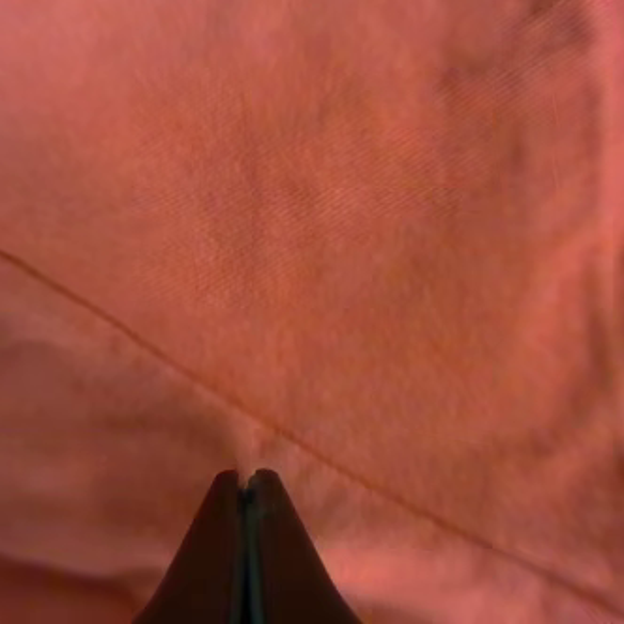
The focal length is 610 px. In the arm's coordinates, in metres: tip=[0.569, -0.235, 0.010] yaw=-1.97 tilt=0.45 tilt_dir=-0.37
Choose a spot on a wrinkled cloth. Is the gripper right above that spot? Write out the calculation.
Wrinkled cloth: pixel (367, 218)
Where the gripper would land: (250, 481)
Error right in the image ≈ 0.020 m
Error up in the image ≈ 0.045 m
Image right, in the arm's axes = (cos(yaw), sin(yaw)) = (cos(-1.97), sin(-1.97)) = (-0.389, -0.921)
Image up, in the arm's axes = (-sin(yaw), cos(yaw)) = (0.921, -0.389)
Move = error right × image right + error up × image up = 0.020 × (-0.389, -0.921) + 0.045 × (0.921, -0.389) = (0.034, -0.036) m
Goal = tip + move = (0.569, -0.235) + (0.034, -0.036) = (0.603, -0.271) m
Length of the move = √(0.034² + (-0.036)²) = 0.050 m
Lined up (within 0.02 m)? 0.050 ≥ 0.02, so no
